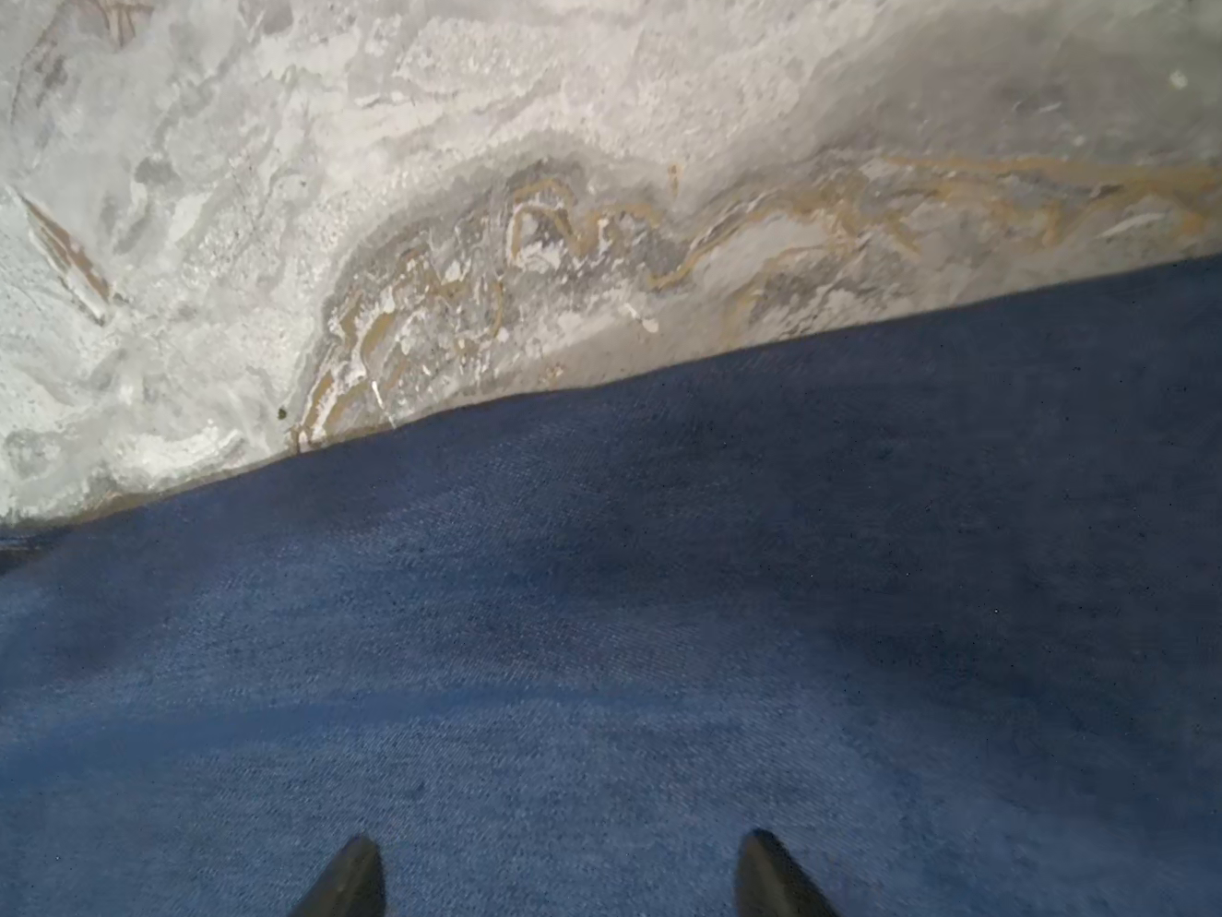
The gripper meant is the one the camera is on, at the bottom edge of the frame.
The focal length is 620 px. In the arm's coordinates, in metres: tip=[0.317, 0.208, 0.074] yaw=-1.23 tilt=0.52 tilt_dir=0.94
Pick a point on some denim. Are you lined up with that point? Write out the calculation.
Denim: pixel (723, 589)
Where the gripper would land: (639, 729)
Error right in the image ≈ 0.019 m
Error up in the image ≈ 0.033 m
Image right, in the arm's axes = (cos(yaw), sin(yaw)) = (cos(-1.23), sin(-1.23)) = (0.334, -0.942)
Image up, in the arm's axes = (-sin(yaw), cos(yaw)) = (0.942, 0.334)
Move = error right × image right + error up × image up = 0.019 × (0.334, -0.942) + 0.033 × (0.942, 0.334) = (0.037, -0.007) m
New position = tip + move = (0.317, 0.208) + (0.037, -0.007) = (0.354, 0.201) m
Distance to move = √(0.037² + (-0.007)²) = 0.038 m
Lined up (within 0.02 m)? 0.038 ≥ 0.02, so no
